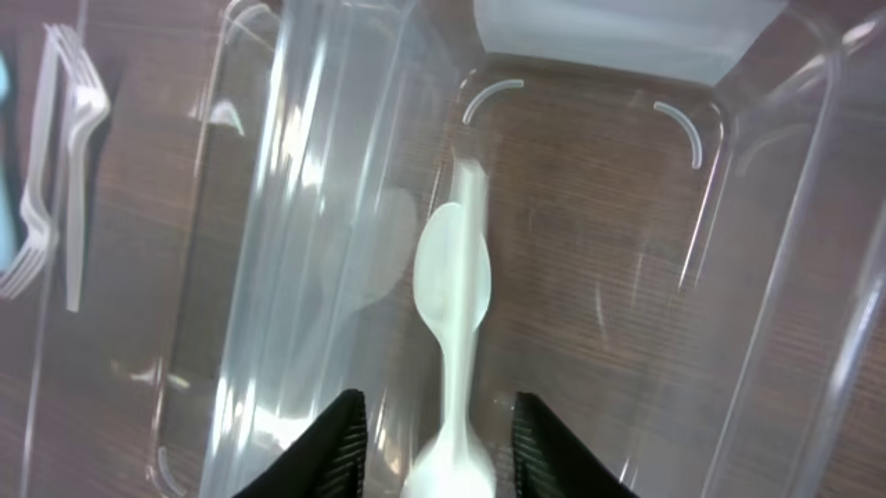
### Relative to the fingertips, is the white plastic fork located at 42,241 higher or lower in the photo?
higher

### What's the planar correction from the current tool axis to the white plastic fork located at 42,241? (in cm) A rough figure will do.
left: 25 cm, down: 4 cm

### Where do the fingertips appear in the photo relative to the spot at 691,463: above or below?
above

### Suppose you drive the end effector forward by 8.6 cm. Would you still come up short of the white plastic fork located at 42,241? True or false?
true

